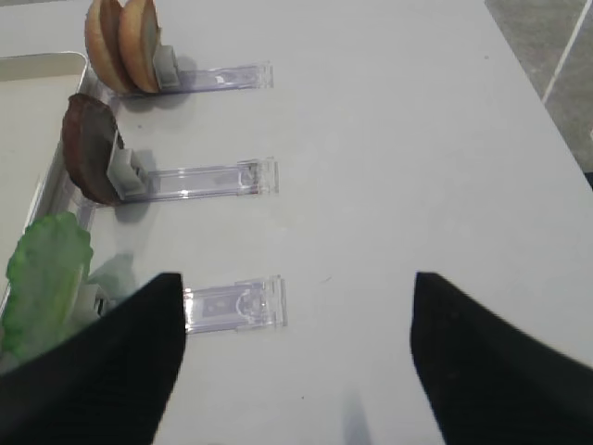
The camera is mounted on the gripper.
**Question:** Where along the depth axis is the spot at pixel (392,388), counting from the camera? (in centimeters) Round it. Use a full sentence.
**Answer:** The estimated depth of the spot at pixel (392,388) from the camera is 29 cm.

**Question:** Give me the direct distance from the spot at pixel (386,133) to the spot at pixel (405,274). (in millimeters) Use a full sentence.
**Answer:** distance from the spot at pixel (386,133) to the spot at pixel (405,274) is roughly 152 mm

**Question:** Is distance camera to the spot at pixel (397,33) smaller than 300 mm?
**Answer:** Nope

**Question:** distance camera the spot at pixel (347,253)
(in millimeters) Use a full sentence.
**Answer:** From where the picture was taken, the spot at pixel (347,253) is about 351 mm away.

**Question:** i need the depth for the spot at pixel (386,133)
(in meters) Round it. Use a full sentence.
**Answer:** The distance between the lens and the spot at pixel (386,133) is 0.43 m.

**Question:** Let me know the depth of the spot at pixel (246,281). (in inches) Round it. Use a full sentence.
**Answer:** The range from the camera to the spot at pixel (246,281) is 13 in.

